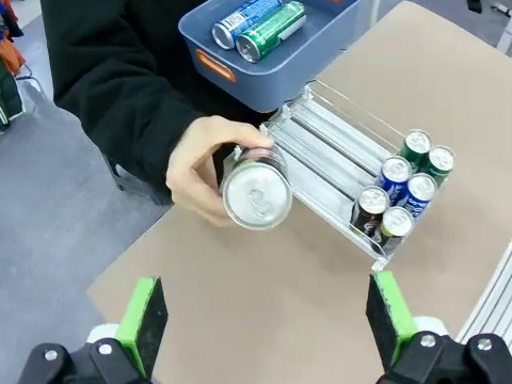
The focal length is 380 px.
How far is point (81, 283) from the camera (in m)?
1.561
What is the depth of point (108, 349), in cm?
9.3
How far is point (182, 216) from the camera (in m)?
0.761
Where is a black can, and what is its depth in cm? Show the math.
Location: (370, 204)
Opposite edges: (355, 202), (381, 215)
Span in the image = √((381 − 355)² + (215 − 202)²) = 29 px
True span ≈ 4.9 cm
Depth = focal length × true span ÷ span in the image = 380 × 4.9 ÷ 29 = 64.2 cm
